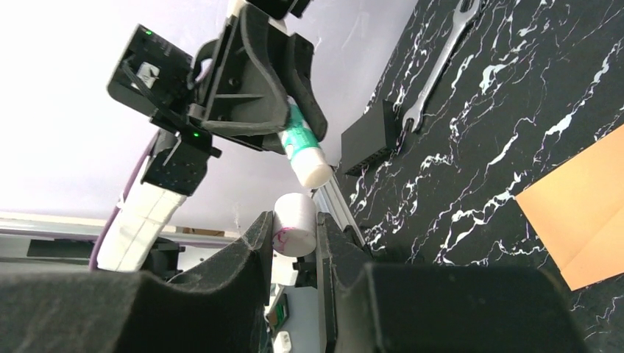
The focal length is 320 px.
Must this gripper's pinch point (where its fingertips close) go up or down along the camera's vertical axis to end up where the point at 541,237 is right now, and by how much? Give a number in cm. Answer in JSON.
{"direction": "down", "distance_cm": 4.4}

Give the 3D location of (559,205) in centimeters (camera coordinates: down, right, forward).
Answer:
(2.6, 25.3, 32.3)

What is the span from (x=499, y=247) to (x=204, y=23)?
23.47 inches

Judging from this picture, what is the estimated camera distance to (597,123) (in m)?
0.307

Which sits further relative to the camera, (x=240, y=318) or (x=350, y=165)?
(x=350, y=165)

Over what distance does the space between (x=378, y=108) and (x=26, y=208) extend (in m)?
0.821

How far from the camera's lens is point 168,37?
0.583 meters

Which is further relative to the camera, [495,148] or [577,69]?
[495,148]

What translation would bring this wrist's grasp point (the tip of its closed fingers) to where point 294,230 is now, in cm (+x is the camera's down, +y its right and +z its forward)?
(0.3, 0.1, -2.0)

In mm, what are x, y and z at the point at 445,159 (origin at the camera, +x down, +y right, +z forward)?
(-31, 199, 476)

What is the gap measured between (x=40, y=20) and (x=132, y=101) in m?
0.416

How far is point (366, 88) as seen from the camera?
715 millimetres

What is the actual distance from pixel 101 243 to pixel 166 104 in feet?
0.803

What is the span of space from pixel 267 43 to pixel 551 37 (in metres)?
0.330

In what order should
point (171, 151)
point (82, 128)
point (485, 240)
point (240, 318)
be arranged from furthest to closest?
point (82, 128) > point (485, 240) > point (171, 151) > point (240, 318)

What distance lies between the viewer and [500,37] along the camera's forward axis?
421 mm

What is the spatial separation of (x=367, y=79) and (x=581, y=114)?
444 millimetres

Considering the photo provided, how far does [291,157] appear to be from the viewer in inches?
7.10

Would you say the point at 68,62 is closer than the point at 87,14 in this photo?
No

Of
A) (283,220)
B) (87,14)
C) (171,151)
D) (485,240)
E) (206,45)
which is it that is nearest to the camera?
(283,220)

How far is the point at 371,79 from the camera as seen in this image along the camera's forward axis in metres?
0.701

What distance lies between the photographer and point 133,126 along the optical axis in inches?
26.29

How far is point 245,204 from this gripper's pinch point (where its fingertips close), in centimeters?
73.5

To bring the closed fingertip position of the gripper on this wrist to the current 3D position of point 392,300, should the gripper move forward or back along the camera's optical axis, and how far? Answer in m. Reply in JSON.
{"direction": "back", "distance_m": 0.113}

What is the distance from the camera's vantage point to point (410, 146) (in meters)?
0.555

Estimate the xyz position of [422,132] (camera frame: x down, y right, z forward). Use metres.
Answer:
(-0.080, 0.183, 0.532)

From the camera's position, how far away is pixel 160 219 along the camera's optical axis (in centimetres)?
39.3
